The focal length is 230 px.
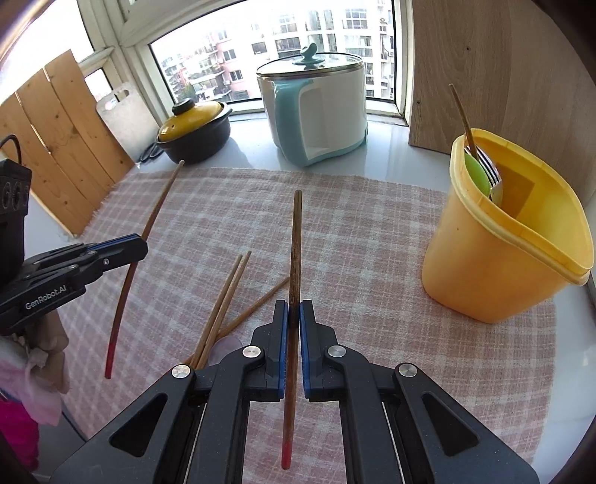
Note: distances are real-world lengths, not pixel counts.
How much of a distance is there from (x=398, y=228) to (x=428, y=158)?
17.8cm

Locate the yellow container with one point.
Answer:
[503,253]

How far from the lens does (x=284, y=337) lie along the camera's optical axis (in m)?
0.09

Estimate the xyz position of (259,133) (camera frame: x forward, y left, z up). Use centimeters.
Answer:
(43.8, 7.2, 24.2)

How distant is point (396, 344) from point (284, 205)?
21.7cm

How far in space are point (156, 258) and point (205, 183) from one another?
155 mm

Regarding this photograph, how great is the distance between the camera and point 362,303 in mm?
215

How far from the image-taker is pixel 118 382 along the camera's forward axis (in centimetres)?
19.6

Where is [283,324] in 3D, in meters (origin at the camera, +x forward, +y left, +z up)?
(0.099, 0.005, -0.034)

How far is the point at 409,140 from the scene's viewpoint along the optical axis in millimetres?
336

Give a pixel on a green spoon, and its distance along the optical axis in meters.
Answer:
(479, 175), 0.122 meters

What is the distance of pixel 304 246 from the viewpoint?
0.26 m

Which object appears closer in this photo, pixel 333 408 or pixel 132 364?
pixel 333 408

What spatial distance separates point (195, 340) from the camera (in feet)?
0.72

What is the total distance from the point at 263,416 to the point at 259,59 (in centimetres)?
65.0

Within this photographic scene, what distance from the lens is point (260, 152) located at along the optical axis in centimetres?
39.2

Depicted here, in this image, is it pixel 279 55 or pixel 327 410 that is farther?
pixel 279 55

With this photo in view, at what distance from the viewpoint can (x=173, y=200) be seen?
0.36 metres

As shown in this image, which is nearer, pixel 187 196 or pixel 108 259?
pixel 108 259
